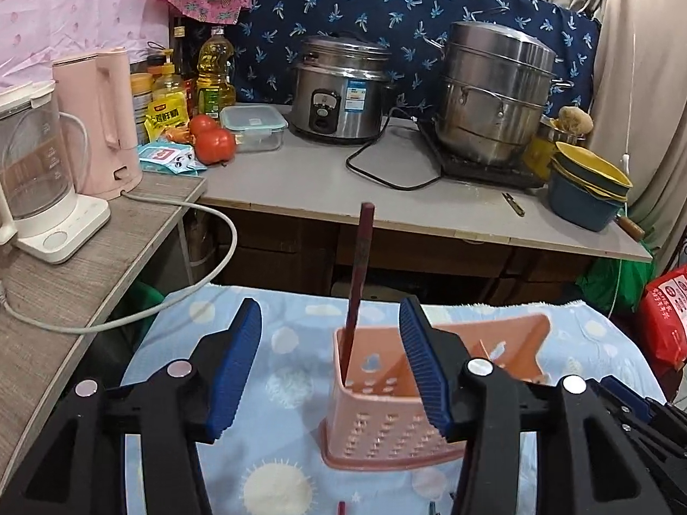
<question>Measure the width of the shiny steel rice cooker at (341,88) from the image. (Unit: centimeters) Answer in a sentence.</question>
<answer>Width-wise, the shiny steel rice cooker at (341,88) comes in at 22.0 centimeters.</answer>
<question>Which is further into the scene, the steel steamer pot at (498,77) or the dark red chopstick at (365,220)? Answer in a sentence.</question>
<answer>Between the steel steamer pot at (498,77) and the dark red chopstick at (365,220), the greater distance from the camera belongs to the steel steamer pot.</answer>
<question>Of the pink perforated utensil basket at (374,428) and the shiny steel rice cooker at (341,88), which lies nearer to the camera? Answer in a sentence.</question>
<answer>For the pink perforated utensil basket at (374,428) versus the shiny steel rice cooker at (341,88), closer to the camera is the pink perforated utensil basket.</answer>
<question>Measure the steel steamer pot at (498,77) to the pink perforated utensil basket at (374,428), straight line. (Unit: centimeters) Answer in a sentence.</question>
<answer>The distance from the steel steamer pot at (498,77) to the pink perforated utensil basket at (374,428) is 68.8 centimeters.</answer>
